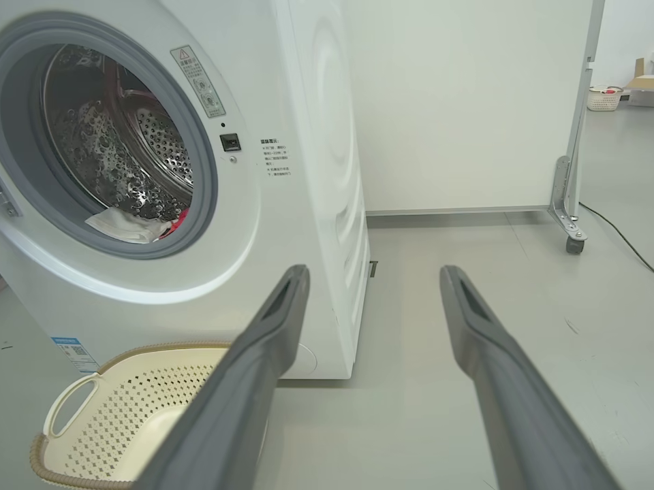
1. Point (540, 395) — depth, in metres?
approx. 0.061 metres
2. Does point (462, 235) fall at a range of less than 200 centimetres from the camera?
yep
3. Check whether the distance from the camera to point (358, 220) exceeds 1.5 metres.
nope
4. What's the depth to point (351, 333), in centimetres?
approx. 64.4 centimetres
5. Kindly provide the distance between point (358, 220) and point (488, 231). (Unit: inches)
approx. 20.8 inches
